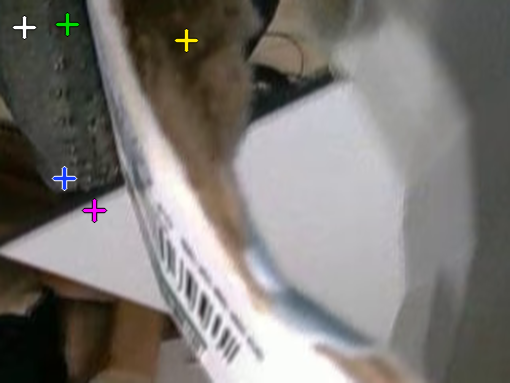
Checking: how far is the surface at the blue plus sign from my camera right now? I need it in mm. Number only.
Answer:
82
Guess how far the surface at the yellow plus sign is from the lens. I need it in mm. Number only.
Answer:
63
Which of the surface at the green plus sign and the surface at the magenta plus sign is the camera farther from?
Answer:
surface at the magenta plus sign
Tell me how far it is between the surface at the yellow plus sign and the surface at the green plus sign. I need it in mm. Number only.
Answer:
12
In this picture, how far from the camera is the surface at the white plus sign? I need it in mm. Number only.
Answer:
61
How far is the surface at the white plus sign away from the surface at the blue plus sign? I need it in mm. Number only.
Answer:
25
